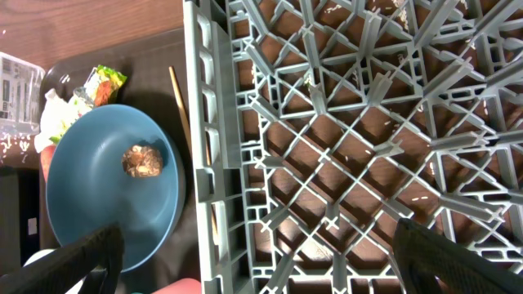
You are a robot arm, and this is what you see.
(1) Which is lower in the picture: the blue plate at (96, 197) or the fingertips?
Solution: The fingertips.
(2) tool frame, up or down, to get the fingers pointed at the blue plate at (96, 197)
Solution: Down.
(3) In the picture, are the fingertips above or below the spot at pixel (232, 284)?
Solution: Above.
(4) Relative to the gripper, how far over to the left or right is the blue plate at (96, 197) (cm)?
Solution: Left by 23.2 cm.
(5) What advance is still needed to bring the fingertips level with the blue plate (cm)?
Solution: 23.7 cm.
